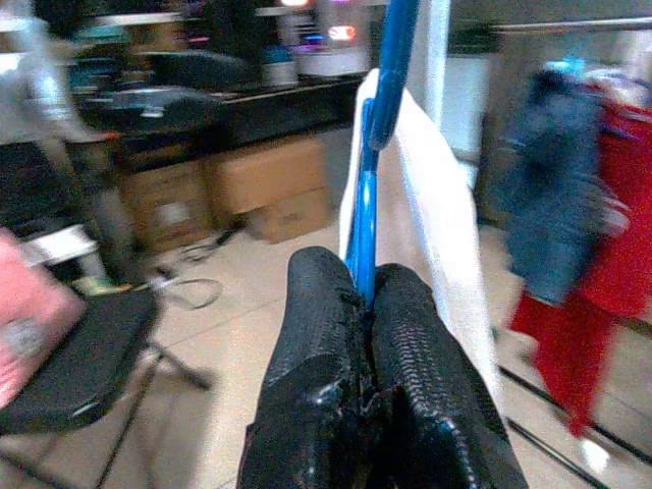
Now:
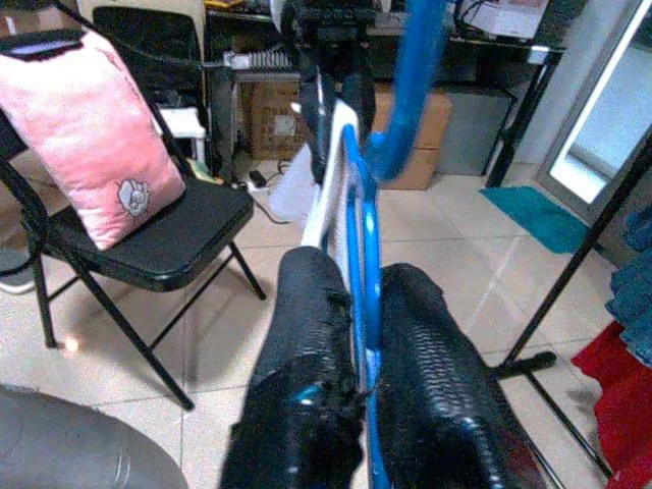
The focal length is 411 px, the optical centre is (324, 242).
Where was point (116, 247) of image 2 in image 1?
[19, 397]
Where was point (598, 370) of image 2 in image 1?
[527, 326]
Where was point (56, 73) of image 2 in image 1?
out of view
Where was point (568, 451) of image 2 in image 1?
[533, 409]
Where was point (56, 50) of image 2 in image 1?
out of view
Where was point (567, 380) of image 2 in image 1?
[512, 345]
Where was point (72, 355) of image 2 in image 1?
out of view
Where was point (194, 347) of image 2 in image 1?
[147, 471]
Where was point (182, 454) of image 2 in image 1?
out of view
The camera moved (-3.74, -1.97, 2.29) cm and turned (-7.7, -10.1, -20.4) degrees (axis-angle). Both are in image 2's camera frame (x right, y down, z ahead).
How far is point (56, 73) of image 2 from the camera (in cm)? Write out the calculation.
Same point in image 1: out of view, so can't triangulate
Depth ≈ 70.9 cm
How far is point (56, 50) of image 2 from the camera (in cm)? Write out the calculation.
Same point in image 1: out of view, so can't triangulate
Depth ≈ 72.1 cm
